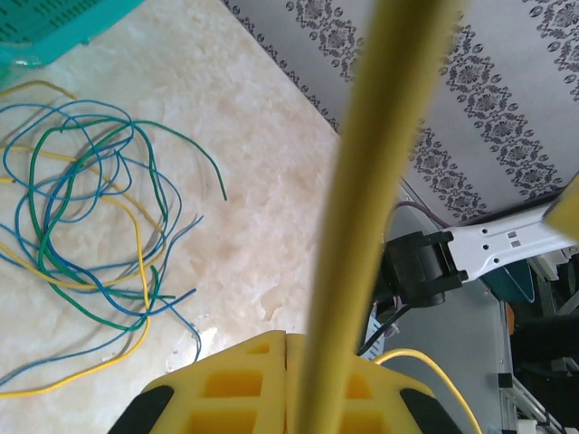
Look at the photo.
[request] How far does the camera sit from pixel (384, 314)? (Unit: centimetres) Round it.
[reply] 54cm
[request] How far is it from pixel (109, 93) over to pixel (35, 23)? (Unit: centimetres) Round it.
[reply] 8cm
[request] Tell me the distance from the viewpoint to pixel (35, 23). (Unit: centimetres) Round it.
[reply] 33cm
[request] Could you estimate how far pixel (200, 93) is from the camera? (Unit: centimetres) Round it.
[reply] 44cm
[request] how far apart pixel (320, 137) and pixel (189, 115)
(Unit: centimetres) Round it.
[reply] 24cm
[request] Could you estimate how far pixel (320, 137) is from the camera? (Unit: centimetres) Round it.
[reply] 59cm
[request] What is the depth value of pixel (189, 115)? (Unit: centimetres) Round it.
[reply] 42cm
